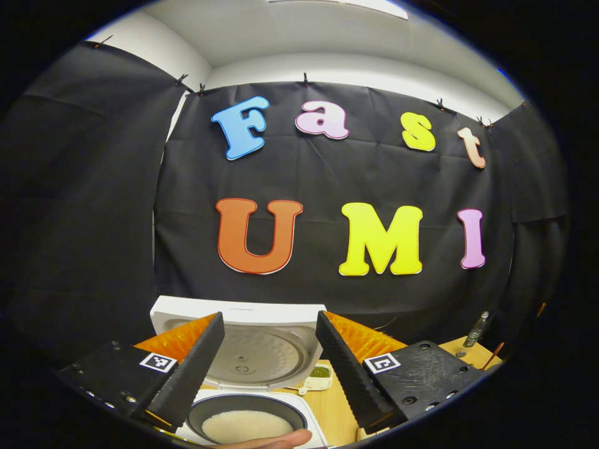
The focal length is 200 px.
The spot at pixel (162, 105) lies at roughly 56.4 cm from the camera.
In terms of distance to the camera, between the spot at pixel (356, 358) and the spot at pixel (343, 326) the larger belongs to the spot at pixel (343, 326).
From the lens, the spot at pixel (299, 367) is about 22.5 cm away.
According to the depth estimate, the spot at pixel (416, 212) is 71.2 cm from the camera.
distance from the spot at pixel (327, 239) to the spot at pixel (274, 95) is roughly 78.1 cm
